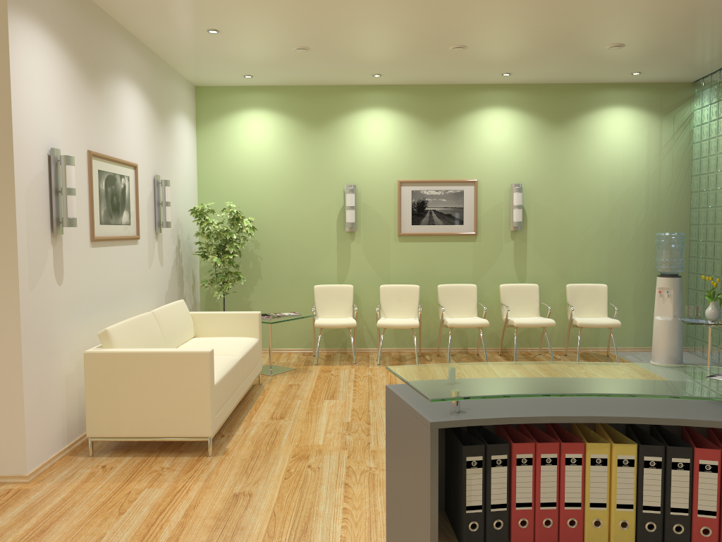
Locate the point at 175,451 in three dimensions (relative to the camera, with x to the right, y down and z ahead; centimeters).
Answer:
(-132, 128, 444)

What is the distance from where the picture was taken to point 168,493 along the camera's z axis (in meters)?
3.73

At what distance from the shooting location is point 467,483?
166 cm

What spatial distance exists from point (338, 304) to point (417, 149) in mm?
2157

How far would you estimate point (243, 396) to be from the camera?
5.46 meters

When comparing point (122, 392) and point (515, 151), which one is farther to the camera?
point (515, 151)

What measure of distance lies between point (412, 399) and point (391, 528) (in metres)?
0.45

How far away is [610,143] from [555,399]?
22.3 ft

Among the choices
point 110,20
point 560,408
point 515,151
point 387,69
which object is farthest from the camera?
point 515,151

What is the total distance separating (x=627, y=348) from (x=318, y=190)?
4385 millimetres

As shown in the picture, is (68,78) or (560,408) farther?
(68,78)

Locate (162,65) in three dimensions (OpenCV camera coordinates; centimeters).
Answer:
(-207, -215, 653)

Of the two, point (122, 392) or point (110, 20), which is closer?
point (122, 392)

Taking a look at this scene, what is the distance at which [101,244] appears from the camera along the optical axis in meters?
5.01

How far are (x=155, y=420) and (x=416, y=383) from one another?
3096 mm

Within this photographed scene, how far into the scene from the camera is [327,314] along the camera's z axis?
7700 mm

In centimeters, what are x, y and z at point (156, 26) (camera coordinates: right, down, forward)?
(-180, -214, 549)

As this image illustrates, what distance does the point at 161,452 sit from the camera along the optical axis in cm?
443

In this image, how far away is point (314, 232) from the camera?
7881 millimetres

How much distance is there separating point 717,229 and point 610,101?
1985mm

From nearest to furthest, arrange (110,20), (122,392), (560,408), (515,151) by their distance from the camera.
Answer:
(560,408), (122,392), (110,20), (515,151)

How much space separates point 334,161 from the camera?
7819mm

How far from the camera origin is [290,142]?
7811 mm
